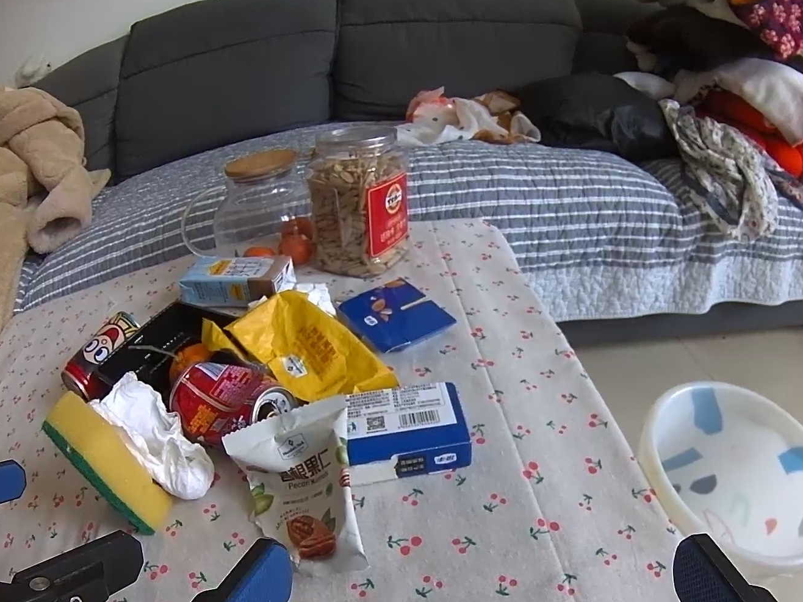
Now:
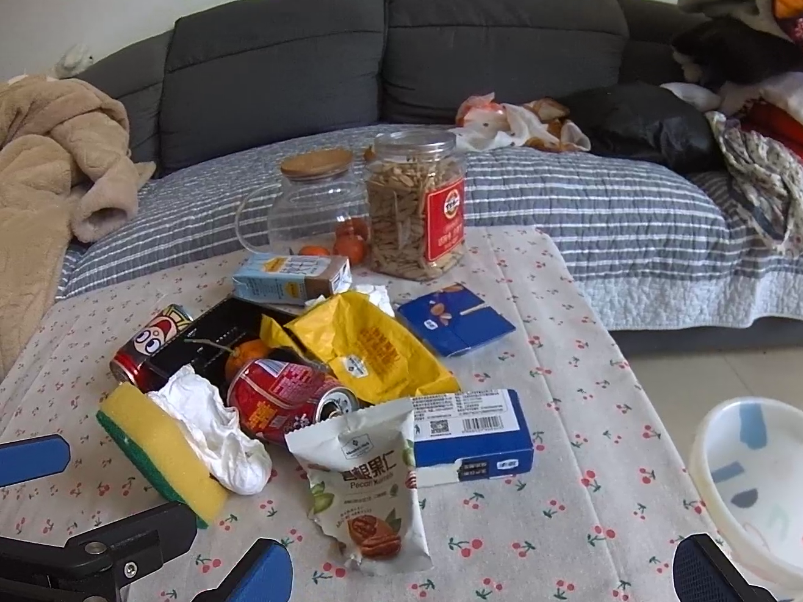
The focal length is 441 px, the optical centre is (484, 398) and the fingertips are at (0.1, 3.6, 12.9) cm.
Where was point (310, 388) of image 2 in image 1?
[248, 390]
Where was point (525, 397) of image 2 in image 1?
[465, 390]
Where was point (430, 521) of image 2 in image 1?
[368, 520]
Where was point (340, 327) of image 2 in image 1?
[279, 327]
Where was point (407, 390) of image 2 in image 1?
[345, 387]
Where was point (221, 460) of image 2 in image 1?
[163, 466]
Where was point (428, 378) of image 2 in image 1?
[366, 375]
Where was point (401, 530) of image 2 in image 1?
[335, 529]
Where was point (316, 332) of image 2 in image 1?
[255, 333]
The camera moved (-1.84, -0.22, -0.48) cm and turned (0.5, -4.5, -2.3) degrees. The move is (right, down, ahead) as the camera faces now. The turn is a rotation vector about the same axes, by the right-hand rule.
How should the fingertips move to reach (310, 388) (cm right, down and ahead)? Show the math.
In image 1: (248, 390)
Lens distortion: too large to triangulate
Depth ≈ 27.5 cm
Right of the camera ≈ -11.5 cm
Down from the camera ≈ -0.7 cm
Offset = (right, down, depth) - fingertips = (-11.5, -0.7, 27.5) - (0.1, 3.6, 12.9) = (-11.6, -4.3, 14.6) cm
Would the fingertips close on that exact spot? no
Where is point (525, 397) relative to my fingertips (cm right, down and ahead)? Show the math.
In image 1: (465, 390)
Lens distortion: small
With the camera's turn undone = (465, 390) rotated by (-0.5, 4.5, 2.3) degrees = (500, 394)
Disparity in x = 500 - 525 = -25 px
Pixels from centre = 500 - 484 = 16 px
Depth = (focal length × move right - pixels from centre × move ahead) / disparity = (441 × (-1.84) - 16 × (-0.48)) / (-25) = (-811.44 - (-7.68)) / (-25) = -803.76 / (-25) = 32.2 cm
Right of the camera = (x - centre x) × depth / focal length = (525 - 484) × 32.2 / 441 = 3.0 cm
Down from the camera = (y - centre y) × depth / focal length = (397 - 398) × 32.2 / 441 = -0.1 cm
Offset = (right, down, depth) - fingertips = (3.0, -0.1, 32.2) - (0.1, 3.6, 12.9) = (2.9, -3.7, 19.3) cm
Would the fingertips close on that exact spot? no
